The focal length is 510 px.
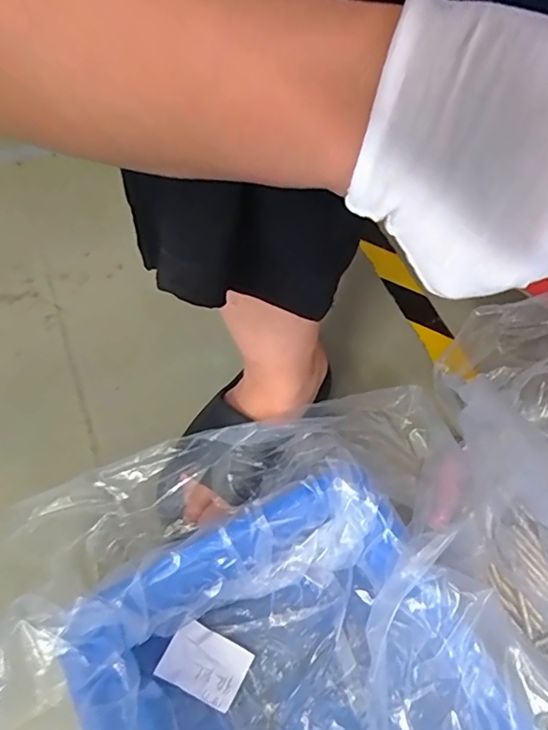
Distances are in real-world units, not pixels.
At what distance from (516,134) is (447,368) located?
0.835 feet

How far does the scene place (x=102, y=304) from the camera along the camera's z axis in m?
0.68

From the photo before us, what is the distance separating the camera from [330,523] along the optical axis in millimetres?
433

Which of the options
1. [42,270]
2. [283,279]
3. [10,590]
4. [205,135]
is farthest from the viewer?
[42,270]

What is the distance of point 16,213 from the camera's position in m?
0.79

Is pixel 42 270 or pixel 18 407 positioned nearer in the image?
pixel 18 407

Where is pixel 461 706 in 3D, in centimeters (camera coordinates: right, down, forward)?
(12.6, 23.1, 31.5)

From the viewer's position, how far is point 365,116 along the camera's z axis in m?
0.18

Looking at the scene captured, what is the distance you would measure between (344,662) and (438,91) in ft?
1.47

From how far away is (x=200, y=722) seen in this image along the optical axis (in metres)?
0.41

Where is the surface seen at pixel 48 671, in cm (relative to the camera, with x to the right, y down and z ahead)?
(-14.6, 19.8, 32.0)

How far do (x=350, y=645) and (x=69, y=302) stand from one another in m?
0.53

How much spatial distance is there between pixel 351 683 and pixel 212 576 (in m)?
0.17

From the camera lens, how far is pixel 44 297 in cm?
68.3

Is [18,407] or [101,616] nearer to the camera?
[101,616]

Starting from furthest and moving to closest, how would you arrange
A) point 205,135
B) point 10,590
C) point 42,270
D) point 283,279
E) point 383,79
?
point 42,270
point 10,590
point 283,279
point 205,135
point 383,79

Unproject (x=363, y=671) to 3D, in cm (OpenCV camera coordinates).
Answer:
(8.1, 27.8, 43.1)

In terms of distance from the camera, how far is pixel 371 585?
0.46 metres

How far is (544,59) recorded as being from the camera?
0.15 meters

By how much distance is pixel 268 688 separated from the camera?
0.43 metres

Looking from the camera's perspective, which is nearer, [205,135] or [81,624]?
[205,135]

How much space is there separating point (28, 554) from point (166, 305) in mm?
330

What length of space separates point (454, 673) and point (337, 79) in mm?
359
